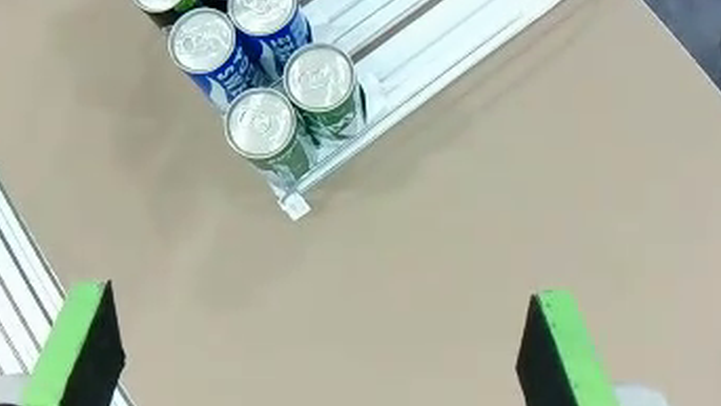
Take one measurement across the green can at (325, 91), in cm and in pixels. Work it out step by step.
Real span ≈ 4.8 cm
Edges: (293, 102), (357, 82)
Span in pixels = sqrt((357 - 293)^2 + (102 - 82)^2) = 67 px
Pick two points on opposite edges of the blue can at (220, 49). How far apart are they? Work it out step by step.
Real span ≈ 4.7 cm
Edges: (187, 73), (239, 37)
Span in pixels = sqrt((239 - 187)^2 + (73 - 37)^2) = 63 px
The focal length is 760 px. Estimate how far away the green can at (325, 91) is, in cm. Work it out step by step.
Depth = focal length * real span / span in pixels = 760 * 4.8 / 67 = 54.4 cm
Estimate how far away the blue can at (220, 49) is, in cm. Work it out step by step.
Depth = focal length * real span / span in pixels = 760 * 4.7 / 63 = 56.7 cm
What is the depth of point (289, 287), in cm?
64.5
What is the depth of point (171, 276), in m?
0.661
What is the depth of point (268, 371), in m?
0.627
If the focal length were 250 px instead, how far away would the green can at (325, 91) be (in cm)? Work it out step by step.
Depth = focal length * real span / span in pixels = 250 * 4.8 / 67 = 17.9 cm
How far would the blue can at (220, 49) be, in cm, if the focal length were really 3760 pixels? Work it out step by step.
Depth = focal length * real span / span in pixels = 3760 * 4.7 / 63 = 280.5 cm
